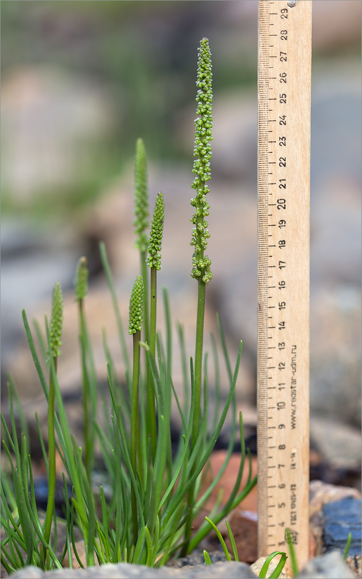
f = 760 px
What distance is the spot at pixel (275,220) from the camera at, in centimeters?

It's roughly 40.8 centimeters from the lens.

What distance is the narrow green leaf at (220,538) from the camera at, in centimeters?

It's roughly 36.7 centimeters from the lens.

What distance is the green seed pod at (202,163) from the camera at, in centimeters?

It's roughly 36.2 centimeters from the lens.

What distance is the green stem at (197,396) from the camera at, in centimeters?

It's roughly 38.6 centimeters from the lens.

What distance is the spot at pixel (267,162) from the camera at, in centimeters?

It's roughly 40.1 centimeters from the lens.

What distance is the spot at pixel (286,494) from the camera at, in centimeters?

It's roughly 42.4 centimeters from the lens.

